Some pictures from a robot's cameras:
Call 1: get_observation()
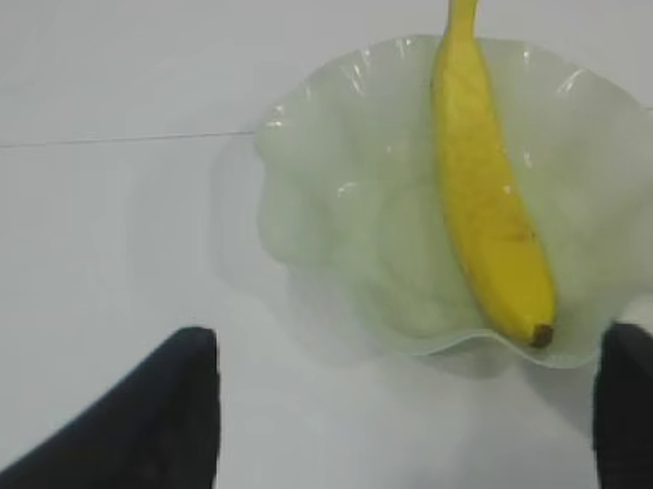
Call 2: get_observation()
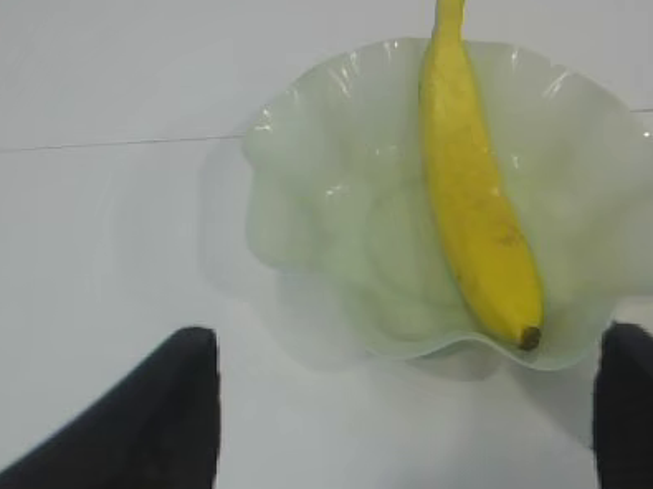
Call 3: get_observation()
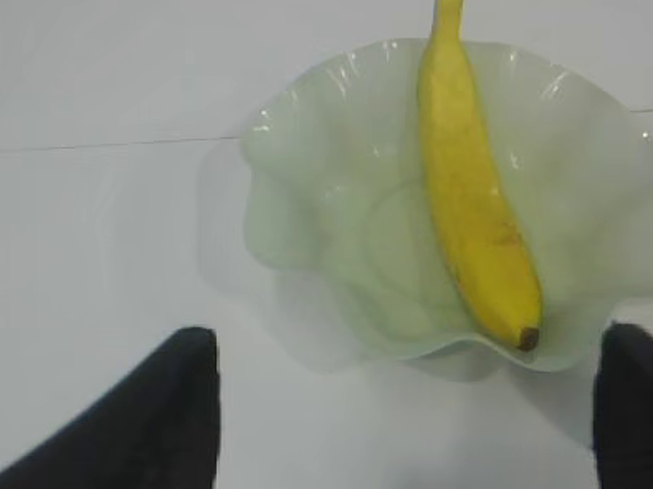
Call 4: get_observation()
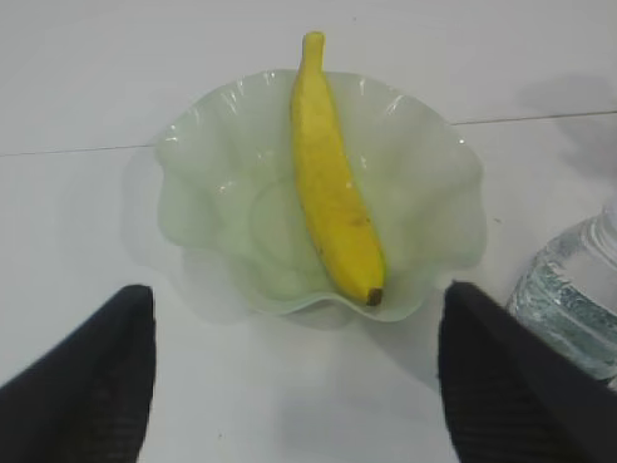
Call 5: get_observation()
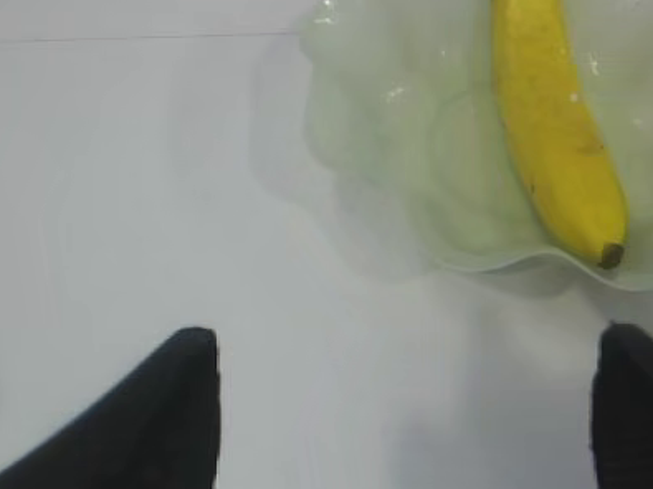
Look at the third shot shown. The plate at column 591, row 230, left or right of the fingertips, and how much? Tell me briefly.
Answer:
Estimate: 4.0in right.
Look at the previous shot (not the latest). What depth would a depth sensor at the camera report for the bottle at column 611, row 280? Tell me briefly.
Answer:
10.1in or so.
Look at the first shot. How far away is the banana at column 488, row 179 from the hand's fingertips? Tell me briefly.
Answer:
Close to 12.2in.
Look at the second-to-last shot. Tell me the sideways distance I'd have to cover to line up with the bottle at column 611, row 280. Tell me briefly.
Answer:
Estimate: 5.2in right.
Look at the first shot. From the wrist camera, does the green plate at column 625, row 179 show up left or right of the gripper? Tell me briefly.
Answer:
My answer: right.
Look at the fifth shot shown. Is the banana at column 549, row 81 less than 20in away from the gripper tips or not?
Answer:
yes
